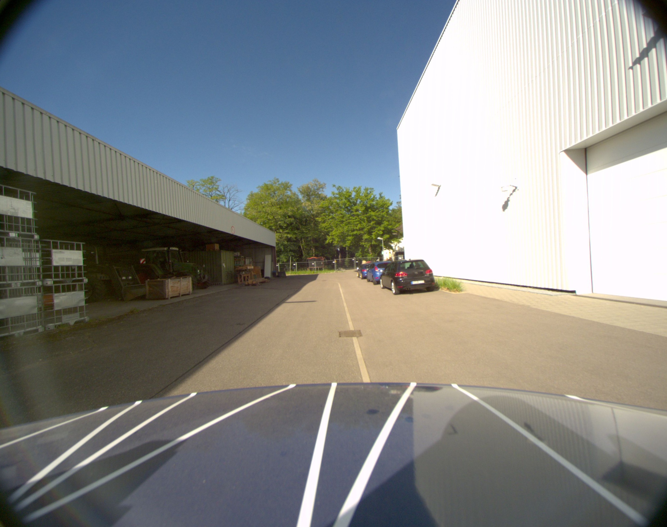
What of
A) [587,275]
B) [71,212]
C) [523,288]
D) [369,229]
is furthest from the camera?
[369,229]

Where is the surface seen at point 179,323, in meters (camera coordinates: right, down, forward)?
(-4.71, 1.72, 7.08)

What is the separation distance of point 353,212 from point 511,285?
34.8 m

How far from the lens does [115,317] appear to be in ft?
26.5

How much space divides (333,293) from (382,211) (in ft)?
100

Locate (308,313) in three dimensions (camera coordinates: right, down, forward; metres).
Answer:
(-0.91, 1.62, 8.01)

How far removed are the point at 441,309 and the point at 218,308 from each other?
8.31 m

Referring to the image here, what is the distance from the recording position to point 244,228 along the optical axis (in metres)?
19.1

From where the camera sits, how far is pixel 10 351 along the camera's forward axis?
16.3 ft

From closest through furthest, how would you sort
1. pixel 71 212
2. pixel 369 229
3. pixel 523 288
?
pixel 523 288, pixel 71 212, pixel 369 229

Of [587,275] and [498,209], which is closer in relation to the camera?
[587,275]

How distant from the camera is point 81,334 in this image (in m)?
6.20

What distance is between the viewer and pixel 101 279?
1169 cm

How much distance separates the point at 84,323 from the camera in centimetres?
670

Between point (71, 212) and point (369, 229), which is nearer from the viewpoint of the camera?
point (71, 212)

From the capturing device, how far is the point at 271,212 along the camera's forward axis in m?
37.1

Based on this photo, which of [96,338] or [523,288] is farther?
[523,288]

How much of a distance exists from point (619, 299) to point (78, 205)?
71.4ft

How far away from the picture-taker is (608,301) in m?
6.51

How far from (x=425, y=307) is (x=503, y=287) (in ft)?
16.1

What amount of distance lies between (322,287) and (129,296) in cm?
1026

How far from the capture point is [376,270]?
579 inches

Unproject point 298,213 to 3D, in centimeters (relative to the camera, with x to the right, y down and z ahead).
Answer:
(-738, -1084, 4816)
